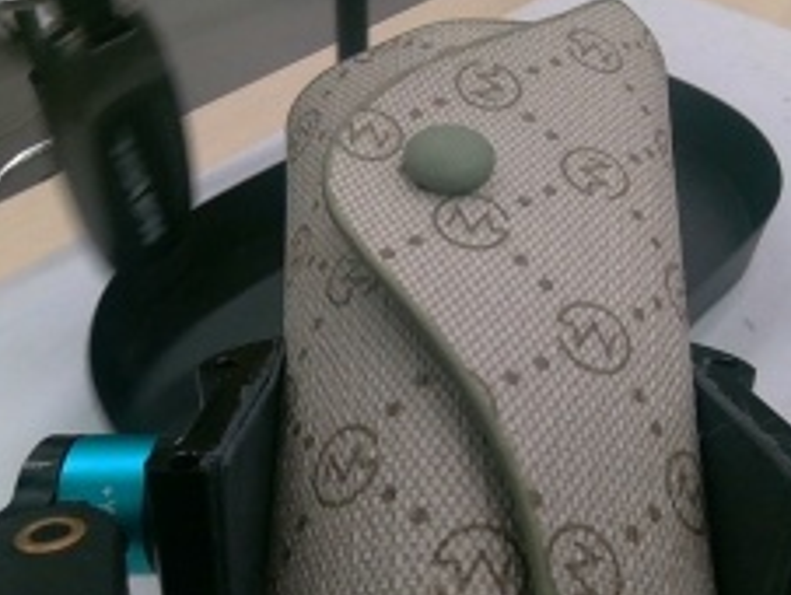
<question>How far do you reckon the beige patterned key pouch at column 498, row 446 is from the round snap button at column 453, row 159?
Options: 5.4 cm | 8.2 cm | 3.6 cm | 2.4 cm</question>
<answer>3.6 cm</answer>
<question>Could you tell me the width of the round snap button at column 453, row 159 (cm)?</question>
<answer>1.1 cm</answer>
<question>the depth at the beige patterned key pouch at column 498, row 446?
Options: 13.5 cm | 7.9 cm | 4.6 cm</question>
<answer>7.9 cm</answer>
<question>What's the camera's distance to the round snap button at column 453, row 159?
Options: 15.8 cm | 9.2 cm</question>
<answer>9.2 cm</answer>
